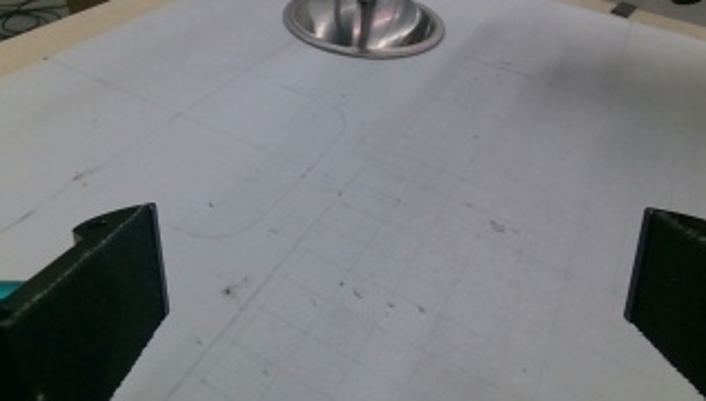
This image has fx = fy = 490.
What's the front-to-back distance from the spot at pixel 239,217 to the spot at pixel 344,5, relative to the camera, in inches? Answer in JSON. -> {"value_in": 7.4}
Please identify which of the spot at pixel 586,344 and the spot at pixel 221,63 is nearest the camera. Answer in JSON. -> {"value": "spot at pixel 586,344"}
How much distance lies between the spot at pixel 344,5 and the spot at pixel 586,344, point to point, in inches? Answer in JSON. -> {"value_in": 13.9}
